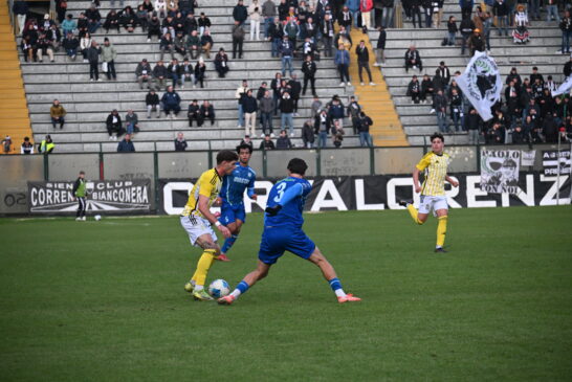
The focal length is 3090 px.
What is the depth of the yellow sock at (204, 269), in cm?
3280.0
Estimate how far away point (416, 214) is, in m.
45.340
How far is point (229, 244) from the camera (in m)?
43.740
